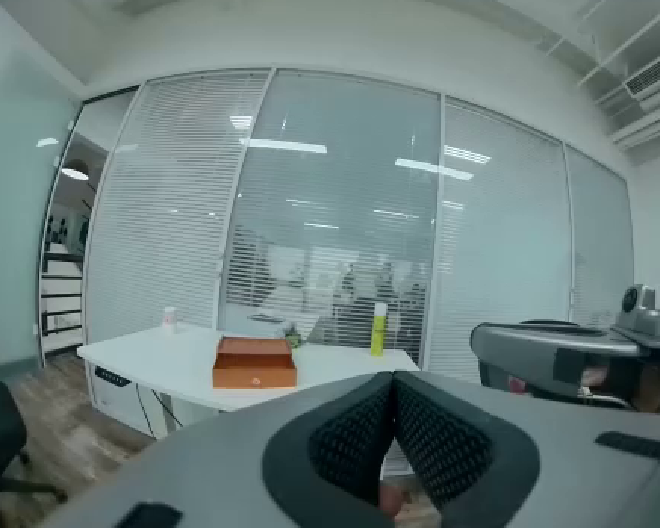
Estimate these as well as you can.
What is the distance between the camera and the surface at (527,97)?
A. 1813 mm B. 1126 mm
B
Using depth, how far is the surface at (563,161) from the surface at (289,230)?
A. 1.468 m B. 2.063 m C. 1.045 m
B
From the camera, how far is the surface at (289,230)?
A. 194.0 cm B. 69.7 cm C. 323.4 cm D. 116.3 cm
D
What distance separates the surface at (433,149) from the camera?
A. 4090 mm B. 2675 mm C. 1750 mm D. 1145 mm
D
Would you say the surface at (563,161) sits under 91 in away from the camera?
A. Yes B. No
A
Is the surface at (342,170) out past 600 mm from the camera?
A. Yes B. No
A
